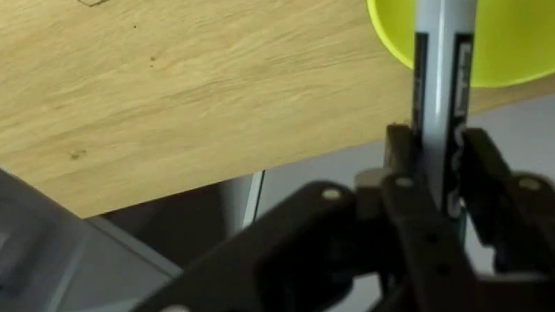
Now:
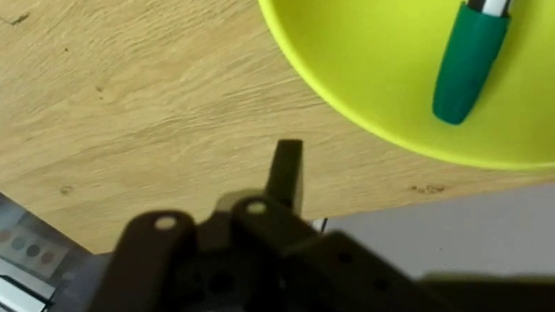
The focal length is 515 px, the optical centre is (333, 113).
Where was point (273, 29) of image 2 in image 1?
[379, 7]
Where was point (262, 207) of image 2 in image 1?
on the gripper
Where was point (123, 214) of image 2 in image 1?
[129, 172]
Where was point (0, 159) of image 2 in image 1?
[15, 129]
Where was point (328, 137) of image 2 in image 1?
[339, 88]
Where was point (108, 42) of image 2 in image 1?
[177, 20]
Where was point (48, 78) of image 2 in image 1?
[105, 50]
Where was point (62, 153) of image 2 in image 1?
[92, 118]
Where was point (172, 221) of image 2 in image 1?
on the gripper
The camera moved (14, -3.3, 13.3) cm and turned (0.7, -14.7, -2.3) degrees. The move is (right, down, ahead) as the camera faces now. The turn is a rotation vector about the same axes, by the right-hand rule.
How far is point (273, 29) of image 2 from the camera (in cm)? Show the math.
In image 1: (379, 7)
Lens distortion: small
Corrected for the turn = (379, 7) rotated by (-0.7, 14.7, 2.3) degrees = (523, 12)
Parallax in x = 523 - 273 = 250 px
Pixels from centre = 523 - 333 = 190 px
Depth = (focal length * move right - pixels from centre * move ahead) / parallax = (515 * 14 - 190 * 13.3) / 250 = (7210 - 2527) / 250 = 4683 / 250 = 18.7 cm
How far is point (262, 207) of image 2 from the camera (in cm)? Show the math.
In image 1: it moves with the camera, so can't triangulate
Depth ~ 11.6 cm
